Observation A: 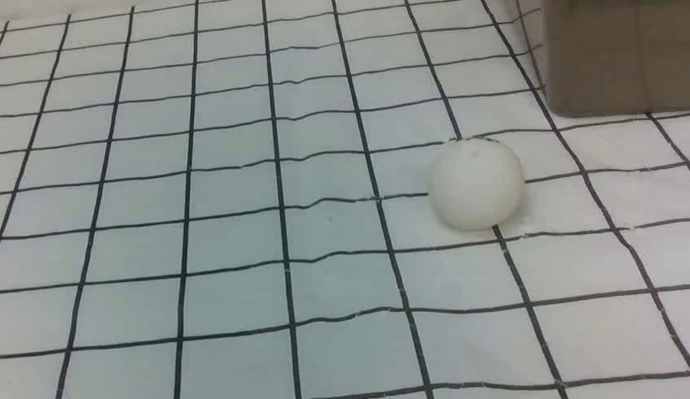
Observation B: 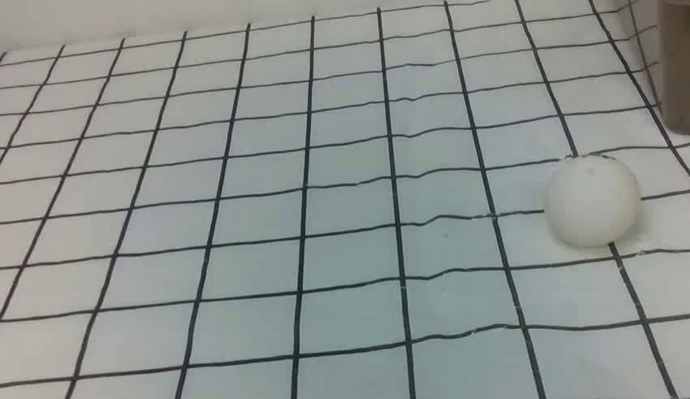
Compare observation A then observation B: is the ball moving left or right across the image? right
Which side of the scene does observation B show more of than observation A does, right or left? left
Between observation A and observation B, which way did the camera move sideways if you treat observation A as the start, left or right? left
